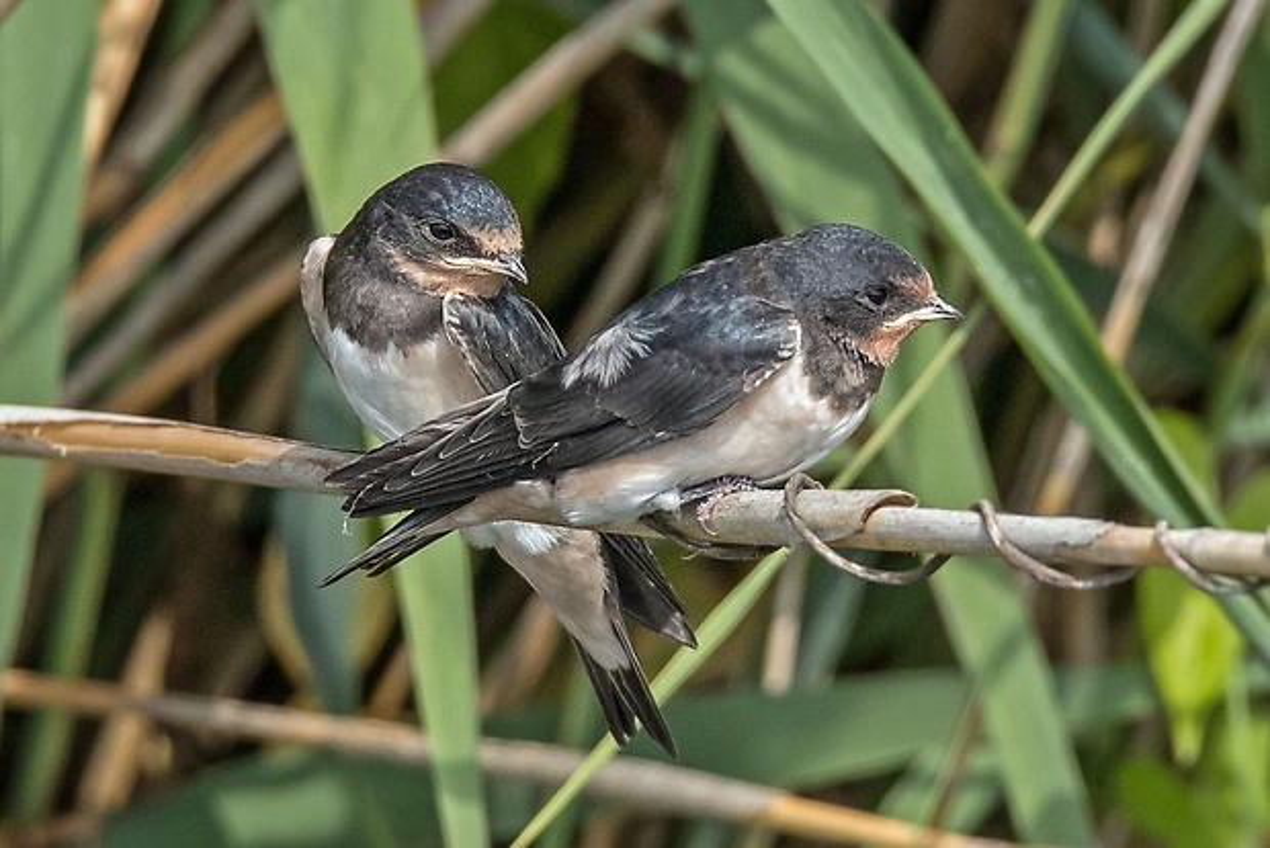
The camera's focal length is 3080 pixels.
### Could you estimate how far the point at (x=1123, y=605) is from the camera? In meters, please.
Depth: 0.957 m.

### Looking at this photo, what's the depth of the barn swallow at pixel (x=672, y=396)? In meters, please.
Close to 0.645 m.

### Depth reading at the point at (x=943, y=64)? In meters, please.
Maybe 0.926 m.

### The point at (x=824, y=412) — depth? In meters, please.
Somewhere near 0.642 m.

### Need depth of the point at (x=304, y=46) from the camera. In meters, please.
Looks like 0.723 m.

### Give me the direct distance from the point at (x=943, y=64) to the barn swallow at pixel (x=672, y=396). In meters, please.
Best guess: 0.311 m.

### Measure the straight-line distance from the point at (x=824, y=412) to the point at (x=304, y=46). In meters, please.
My estimate is 0.166 m.

